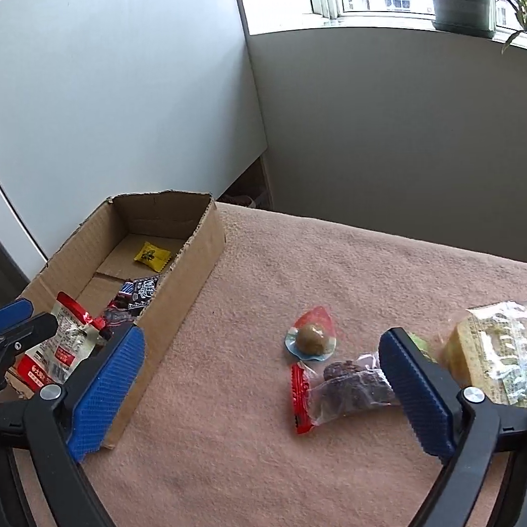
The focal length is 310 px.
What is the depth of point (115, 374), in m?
0.085
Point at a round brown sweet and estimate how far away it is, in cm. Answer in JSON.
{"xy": [312, 339], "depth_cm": 22.7}
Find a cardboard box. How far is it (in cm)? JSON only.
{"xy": [91, 266], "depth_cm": 34.6}
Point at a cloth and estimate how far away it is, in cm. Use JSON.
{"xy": [211, 484], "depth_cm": 16.3}
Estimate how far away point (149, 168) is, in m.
0.496
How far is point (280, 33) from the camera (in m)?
0.595
